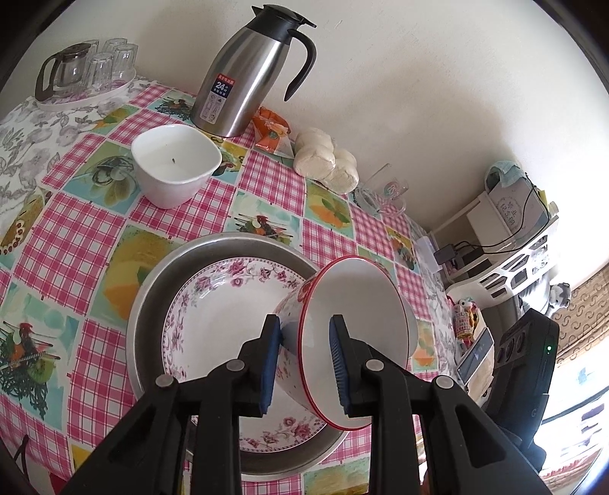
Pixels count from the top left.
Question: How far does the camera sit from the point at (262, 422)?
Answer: 0.169m, roughly.

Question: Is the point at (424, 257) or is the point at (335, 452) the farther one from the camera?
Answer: It's the point at (424, 257).

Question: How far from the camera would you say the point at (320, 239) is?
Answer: 0.394m from the camera.

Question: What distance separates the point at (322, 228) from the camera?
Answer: That's 0.414m.

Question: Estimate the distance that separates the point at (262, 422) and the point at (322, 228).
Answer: Best guess: 0.324m.

